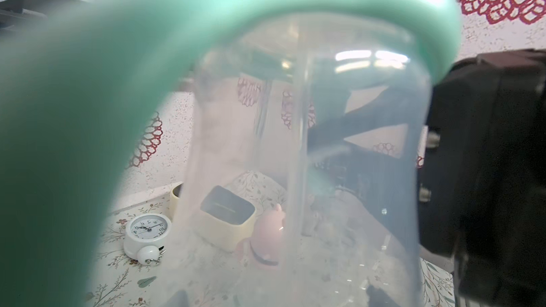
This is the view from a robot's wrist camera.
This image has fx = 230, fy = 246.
**Question:** I'm curious how wide the alarm clock located at <147, 227> is. Give it in centimetres.
**Answer:** 8.0

**Question:** In this picture, how far from the camera is the alarm clock located at <147, 227> (centimetres)?
**Answer:** 45.2

